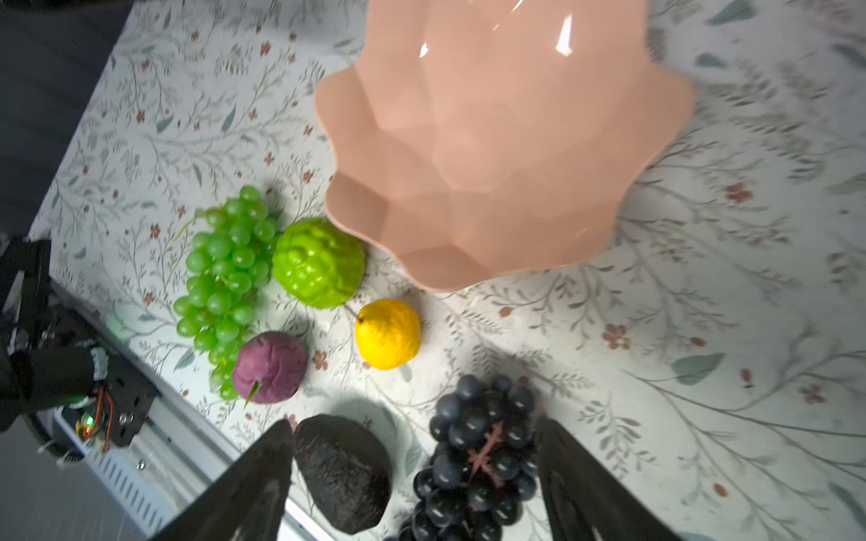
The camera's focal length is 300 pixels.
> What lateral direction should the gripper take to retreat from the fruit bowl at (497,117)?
left
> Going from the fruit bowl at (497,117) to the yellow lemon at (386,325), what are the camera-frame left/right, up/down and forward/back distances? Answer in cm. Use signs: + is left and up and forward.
9.3, -16.2, -4.3
